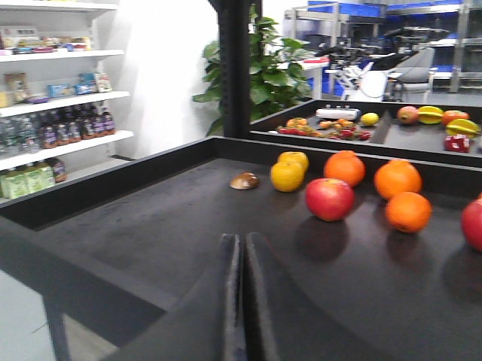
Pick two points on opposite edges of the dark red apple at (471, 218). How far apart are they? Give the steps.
Physical size ≈ 7.5 cm
Edges: (471, 201), (471, 245)
Apparent size = 245 - 201 = 44 px
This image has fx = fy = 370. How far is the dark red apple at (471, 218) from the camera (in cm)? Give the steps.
Depth = focal length * physical size / apparent size = 370 * 7.5 / 44 = 63.1 cm
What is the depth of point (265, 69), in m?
2.59
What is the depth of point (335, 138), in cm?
135.8
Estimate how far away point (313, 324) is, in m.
0.07
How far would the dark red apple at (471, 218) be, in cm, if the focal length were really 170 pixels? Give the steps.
Depth = focal length * physical size / apparent size = 170 * 7.5 / 44 = 29.0 cm
